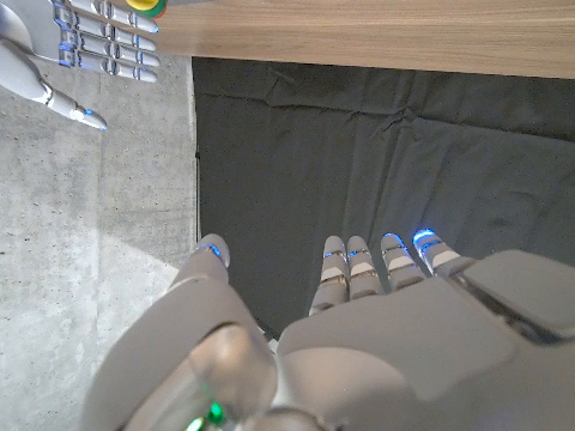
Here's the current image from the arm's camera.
### Is the spot at (291, 293) nearer the camera than the spot at (304, 171), or is it the reverse?
spot at (304, 171)

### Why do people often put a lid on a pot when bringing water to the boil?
A lid keeps heat in, so the water boils sooner.

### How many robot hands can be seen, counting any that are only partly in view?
There are two robot hands in view.

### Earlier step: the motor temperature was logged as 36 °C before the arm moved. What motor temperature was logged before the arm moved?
The logged motor temperature was 36 °C.

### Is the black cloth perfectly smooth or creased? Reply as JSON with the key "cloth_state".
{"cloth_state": "creased"}

### Give me the range from the camera to the spot at (108, 271). In centimeters, please.
92.2

### Would you say the black curtain at (448, 157) or the spot at (139, 296) is farther from the camera?
spot at (139, 296)

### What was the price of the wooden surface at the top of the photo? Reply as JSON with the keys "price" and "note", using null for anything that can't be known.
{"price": null, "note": "The photo can't show what the wooden surface cost."}

